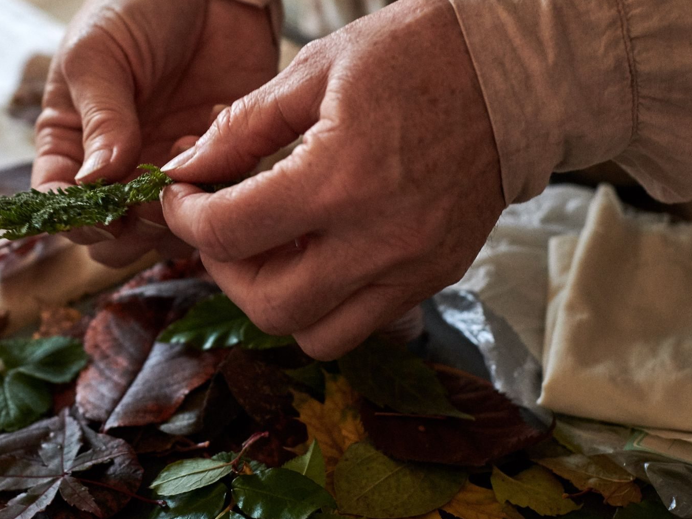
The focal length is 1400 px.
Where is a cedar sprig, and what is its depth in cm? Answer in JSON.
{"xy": [48, 208], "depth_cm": 47.0}
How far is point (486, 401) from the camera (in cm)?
49.6
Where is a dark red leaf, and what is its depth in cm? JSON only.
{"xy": [455, 432], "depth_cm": 48.5}
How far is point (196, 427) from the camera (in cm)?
49.2
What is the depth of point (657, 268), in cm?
53.4
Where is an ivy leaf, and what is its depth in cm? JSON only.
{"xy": [3, 378], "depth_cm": 52.1}
